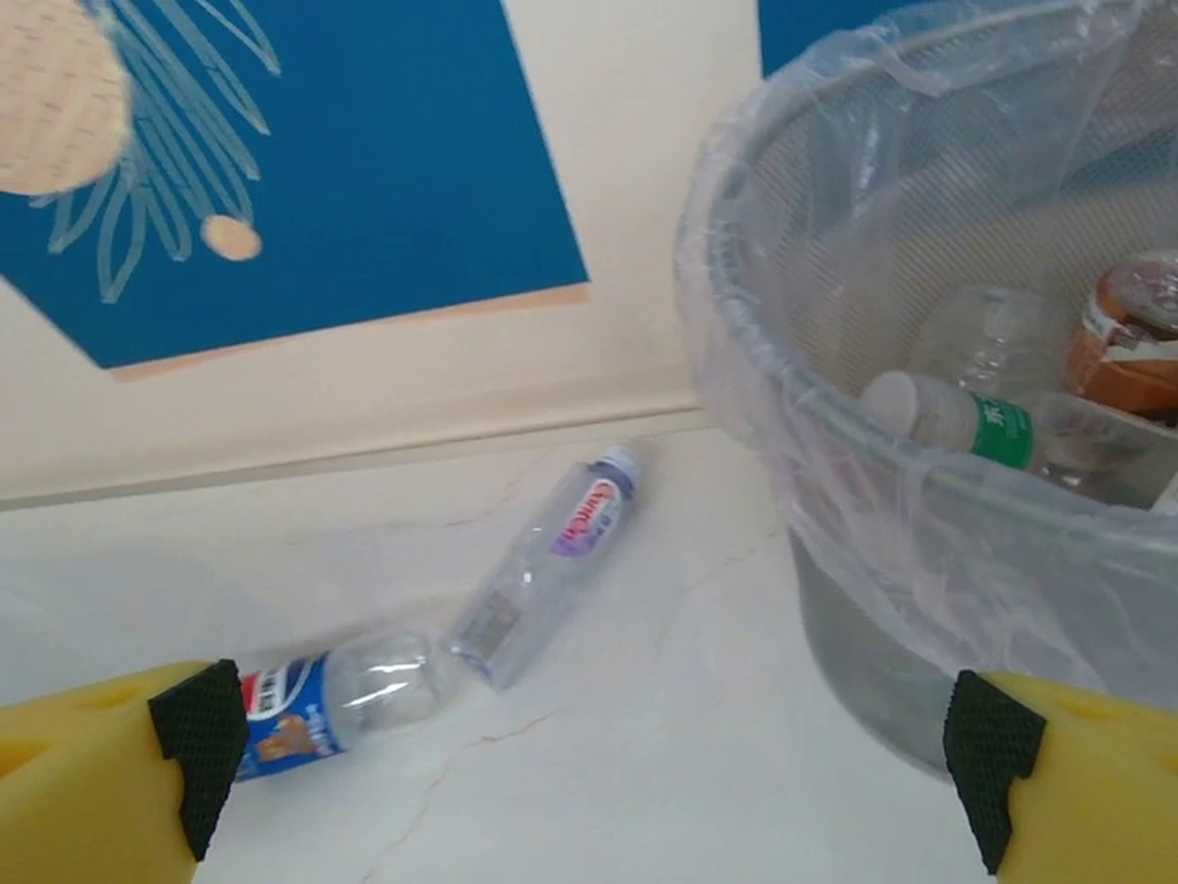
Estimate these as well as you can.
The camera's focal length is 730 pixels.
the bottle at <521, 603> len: 17.8 cm.
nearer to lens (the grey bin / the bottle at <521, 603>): The grey bin.
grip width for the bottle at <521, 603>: 5.4 cm.
